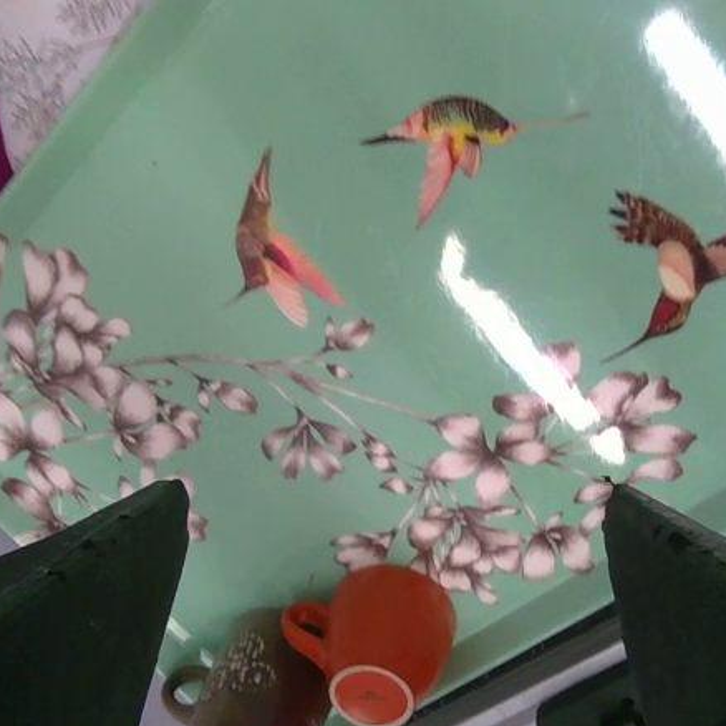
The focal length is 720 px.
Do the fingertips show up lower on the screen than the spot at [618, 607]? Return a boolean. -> false
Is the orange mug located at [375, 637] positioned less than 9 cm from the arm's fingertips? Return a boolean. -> false
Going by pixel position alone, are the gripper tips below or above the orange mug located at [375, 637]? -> above
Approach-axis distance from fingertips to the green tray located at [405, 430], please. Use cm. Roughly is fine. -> 12
